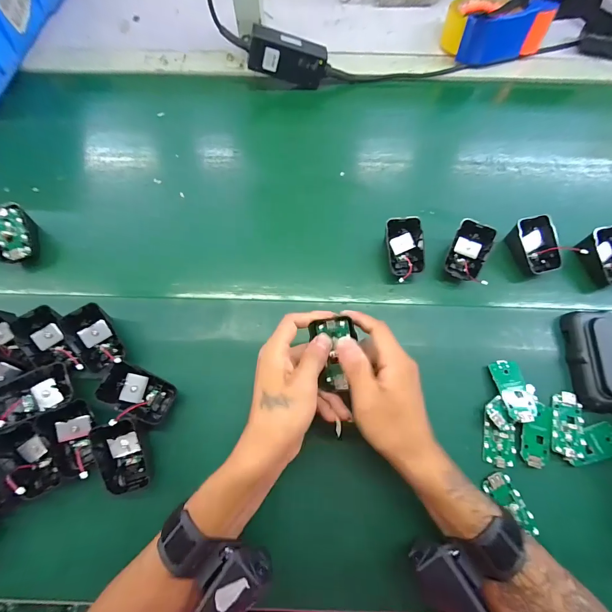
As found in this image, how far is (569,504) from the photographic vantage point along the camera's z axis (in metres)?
0.325

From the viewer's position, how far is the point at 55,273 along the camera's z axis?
45.6 cm

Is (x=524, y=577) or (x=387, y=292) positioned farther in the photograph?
(x=387, y=292)

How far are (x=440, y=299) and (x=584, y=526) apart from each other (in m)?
0.265

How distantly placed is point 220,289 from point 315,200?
0.292 meters

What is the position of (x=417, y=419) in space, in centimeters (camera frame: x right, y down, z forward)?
(9.3, 9.5, 27.1)

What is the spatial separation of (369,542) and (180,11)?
0.869m

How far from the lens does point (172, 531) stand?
25.0cm

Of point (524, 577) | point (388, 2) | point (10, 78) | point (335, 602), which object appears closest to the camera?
point (524, 577)

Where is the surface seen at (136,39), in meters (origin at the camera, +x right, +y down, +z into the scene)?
(-0.302, -0.476, 0.579)

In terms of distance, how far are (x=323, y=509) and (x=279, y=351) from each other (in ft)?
0.556

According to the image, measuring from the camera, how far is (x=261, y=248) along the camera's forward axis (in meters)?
0.722

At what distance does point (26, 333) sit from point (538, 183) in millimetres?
670

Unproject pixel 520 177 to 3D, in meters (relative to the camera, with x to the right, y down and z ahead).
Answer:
(0.308, -0.184, 0.466)

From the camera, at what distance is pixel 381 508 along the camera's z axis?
318mm

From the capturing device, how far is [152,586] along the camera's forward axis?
25.0 centimetres

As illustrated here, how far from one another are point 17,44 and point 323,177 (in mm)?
566

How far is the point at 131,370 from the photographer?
329 millimetres

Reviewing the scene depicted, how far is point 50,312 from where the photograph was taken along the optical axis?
345 mm

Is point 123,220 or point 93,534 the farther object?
point 123,220

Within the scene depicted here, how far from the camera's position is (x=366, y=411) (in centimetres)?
27.2

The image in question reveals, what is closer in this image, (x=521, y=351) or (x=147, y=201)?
(x=521, y=351)

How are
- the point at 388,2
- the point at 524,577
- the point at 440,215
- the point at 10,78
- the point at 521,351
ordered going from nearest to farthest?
the point at 524,577, the point at 521,351, the point at 440,215, the point at 10,78, the point at 388,2
